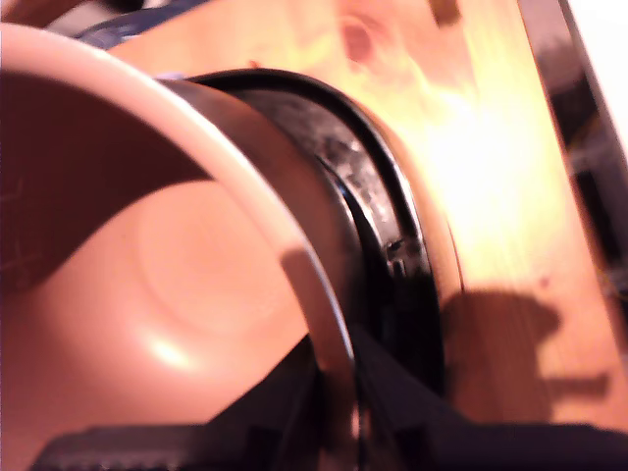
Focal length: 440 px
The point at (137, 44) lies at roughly 0.427 m from the camera.
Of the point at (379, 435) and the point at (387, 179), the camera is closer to the point at (379, 435).
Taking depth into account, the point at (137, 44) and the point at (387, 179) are 0.363 m apart.
